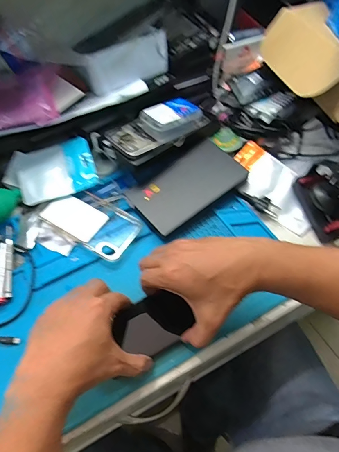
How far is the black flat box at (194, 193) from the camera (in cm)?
50.9
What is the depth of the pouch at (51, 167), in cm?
51.6
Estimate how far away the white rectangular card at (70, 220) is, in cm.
49.7
